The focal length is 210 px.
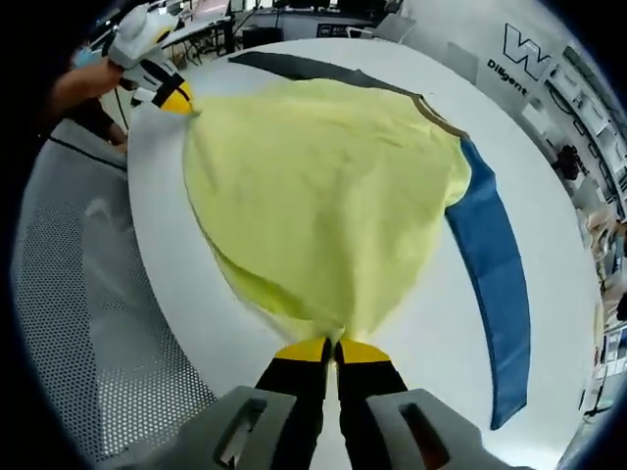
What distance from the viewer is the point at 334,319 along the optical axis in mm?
136

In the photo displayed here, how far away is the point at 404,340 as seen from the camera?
0.15m

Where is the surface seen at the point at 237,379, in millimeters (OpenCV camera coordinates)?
(-66, 100, 121)

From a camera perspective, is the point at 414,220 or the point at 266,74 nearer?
the point at 414,220

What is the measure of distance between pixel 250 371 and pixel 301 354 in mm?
73

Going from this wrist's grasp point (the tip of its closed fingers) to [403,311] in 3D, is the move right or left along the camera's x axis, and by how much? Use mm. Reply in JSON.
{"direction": "right", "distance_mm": 52}

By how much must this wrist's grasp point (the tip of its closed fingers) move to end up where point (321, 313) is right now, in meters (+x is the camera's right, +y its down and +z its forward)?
(-0.014, -0.007, 0.012)

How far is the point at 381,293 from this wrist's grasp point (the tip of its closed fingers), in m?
0.04

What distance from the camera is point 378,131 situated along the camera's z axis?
22.3cm

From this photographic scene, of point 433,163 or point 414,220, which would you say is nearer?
point 414,220

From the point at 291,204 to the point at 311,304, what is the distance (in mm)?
87

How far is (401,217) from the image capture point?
17.3 cm

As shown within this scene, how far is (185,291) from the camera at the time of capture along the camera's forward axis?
0.456 feet

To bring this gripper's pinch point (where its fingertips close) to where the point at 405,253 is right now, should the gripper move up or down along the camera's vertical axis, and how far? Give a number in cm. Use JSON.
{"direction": "up", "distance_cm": 4.9}

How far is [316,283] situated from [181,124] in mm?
296

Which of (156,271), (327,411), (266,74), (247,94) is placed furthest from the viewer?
(266,74)

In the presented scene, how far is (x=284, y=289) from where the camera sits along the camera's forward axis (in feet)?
0.49

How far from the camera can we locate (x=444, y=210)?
0.613ft

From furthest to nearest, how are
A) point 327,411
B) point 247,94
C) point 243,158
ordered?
point 247,94 → point 243,158 → point 327,411

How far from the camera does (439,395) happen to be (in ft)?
0.42

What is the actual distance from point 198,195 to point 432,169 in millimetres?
255

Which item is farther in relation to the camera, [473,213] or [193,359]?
[473,213]

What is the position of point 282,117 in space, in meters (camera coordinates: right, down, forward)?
(-0.053, -0.157, 0.216)

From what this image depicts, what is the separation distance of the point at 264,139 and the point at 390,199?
15.0 cm

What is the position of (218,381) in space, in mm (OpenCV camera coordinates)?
(-82, 104, 118)

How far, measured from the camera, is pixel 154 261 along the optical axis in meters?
0.14

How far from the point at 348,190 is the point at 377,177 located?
1.49 inches
